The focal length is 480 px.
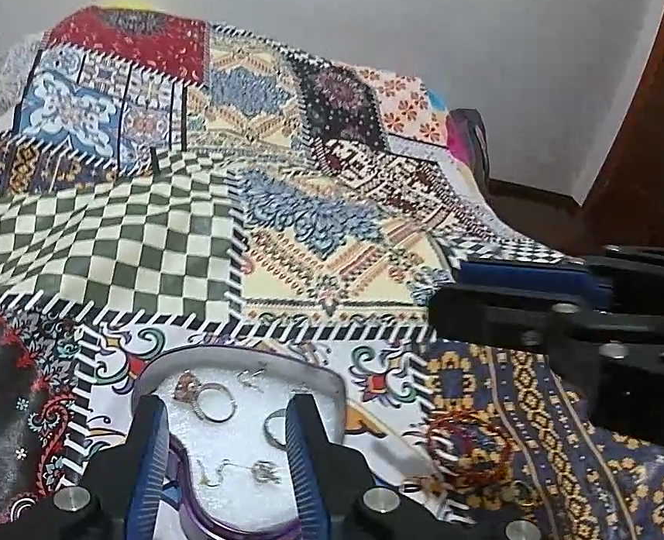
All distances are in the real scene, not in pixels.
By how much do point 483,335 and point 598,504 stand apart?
22.8 cm

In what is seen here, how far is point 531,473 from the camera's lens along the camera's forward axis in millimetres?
266

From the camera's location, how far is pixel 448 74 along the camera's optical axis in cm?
163.7

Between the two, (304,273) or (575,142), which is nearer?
(304,273)

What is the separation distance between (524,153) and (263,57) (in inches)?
63.52

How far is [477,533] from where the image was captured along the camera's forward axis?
0.072 metres

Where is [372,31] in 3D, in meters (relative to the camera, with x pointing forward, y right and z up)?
(1.452, 0.167, 0.790)

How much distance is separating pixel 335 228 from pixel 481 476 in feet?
0.647

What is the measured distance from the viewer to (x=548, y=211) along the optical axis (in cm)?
215.9

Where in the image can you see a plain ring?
[274,428]

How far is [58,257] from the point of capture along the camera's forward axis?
242 millimetres

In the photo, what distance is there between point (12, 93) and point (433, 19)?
1.420m

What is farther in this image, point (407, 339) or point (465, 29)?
point (465, 29)

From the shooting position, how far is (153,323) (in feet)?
0.828

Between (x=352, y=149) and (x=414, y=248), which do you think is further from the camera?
(x=352, y=149)

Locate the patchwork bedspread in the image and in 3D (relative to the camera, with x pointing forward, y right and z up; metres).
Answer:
(88, 249), at (0.249, -0.139, 0.013)

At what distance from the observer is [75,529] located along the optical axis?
0.061 m

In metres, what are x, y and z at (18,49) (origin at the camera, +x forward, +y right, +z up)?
(0.509, -0.418, 0.321)

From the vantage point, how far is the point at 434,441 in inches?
10.33
